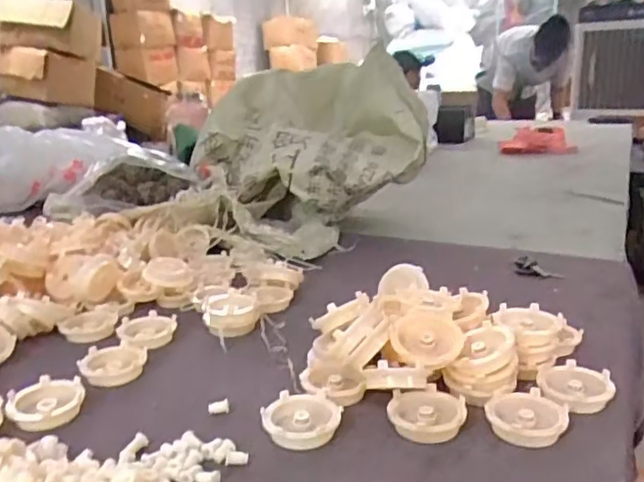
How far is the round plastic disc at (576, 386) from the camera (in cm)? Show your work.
Edge pixels: (537, 375), (613, 397)
Real size ≈ 6.7 cm
Size in the image = sqrt((613 - 537)^2 + (397 - 375)^2) = 79 px
Focal length ≈ 610 px
Depth = focal length * real size / size in the image = 610 * 6.7 / 79 = 51.7 cm
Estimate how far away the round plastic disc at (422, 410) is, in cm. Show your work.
Edge pixels: (386, 413), (467, 413)
Real size ≈ 6.3 cm
Size in the image = 467 - 386 = 81 px
Depth = focal length * real size / size in the image = 610 * 6.3 / 81 = 47.4 cm
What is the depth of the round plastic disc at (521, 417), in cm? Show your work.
Edge pixels: (485, 417), (569, 417)
Real size ≈ 6.5 cm
Size in the image = 569 - 485 = 84 px
Depth = focal length * real size / size in the image = 610 * 6.5 / 84 = 47.2 cm
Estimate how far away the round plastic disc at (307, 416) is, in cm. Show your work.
Edge pixels: (261, 420), (341, 420)
Real size ≈ 6.2 cm
Size in the image = 341 - 261 = 80 px
Depth = focal length * real size / size in the image = 610 * 6.2 / 80 = 47.3 cm
